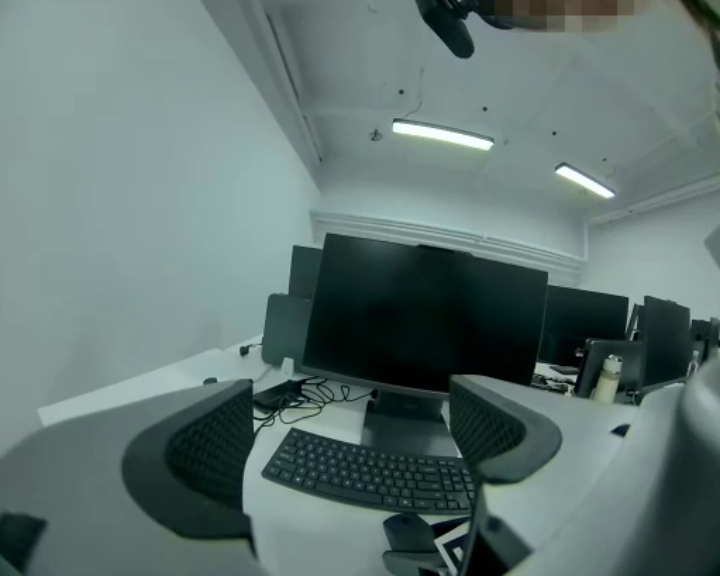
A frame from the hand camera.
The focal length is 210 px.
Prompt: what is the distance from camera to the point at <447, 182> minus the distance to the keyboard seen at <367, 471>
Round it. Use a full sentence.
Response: Compared with the keyboard seen at <367, 471>, the point at <447, 182> is farther from the lens by 3.0 m.

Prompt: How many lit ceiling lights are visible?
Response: Two lit ceiling lights are visible.

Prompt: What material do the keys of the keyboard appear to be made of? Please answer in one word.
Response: Plastic

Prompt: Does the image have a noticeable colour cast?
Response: Yes, the image has a slight greenish cast.

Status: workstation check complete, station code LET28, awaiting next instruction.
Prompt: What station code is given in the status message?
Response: The station code is LET28.

